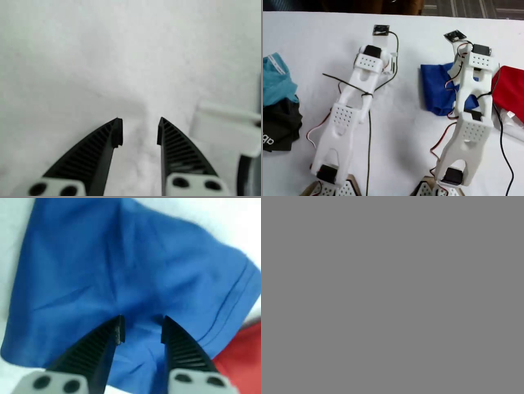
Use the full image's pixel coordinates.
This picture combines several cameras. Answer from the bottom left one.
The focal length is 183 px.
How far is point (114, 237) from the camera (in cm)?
13.7
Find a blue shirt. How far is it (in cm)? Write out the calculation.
Location: (122, 267)
Edges: (18, 267), (242, 323)
Size in the image = sqrt((242 - 18)^2 + (323 - 267)^2) = 231 px
Physical size ≈ 18.7 cm
Depth = focal length * physical size / size in the image = 183 * 18.7 / 231 = 14.8 cm
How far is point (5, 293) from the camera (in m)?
0.153
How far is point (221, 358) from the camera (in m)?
0.164
